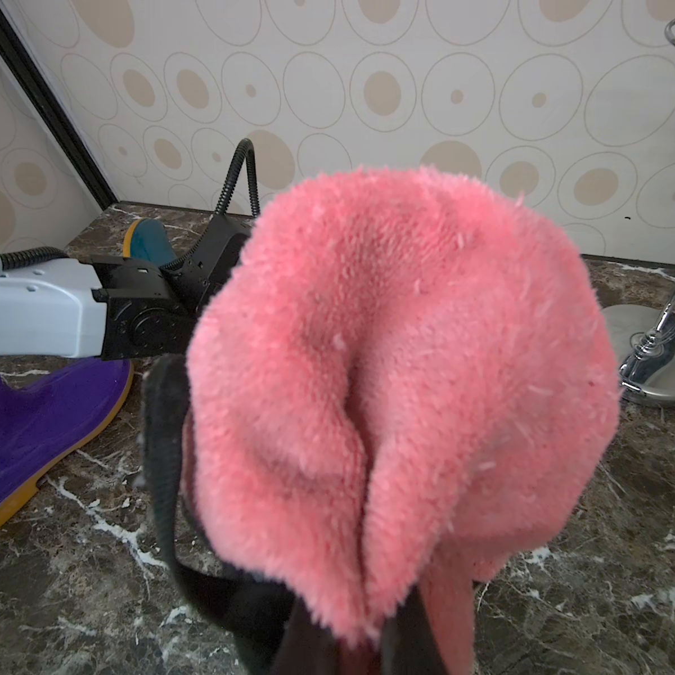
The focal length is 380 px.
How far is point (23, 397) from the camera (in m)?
0.437
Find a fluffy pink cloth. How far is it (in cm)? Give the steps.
Pixel: (403, 361)
Opposite edges: (286, 584), (511, 202)
Size in the image = √((511 − 286)² + (584 − 202)²) = 443 px
Actual size ≈ 8.1 cm
Depth = focal length × actual size / size in the image = 380 × 8.1 / 443 = 6.9 cm
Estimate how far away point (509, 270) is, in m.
0.075
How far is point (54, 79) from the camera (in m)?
0.706
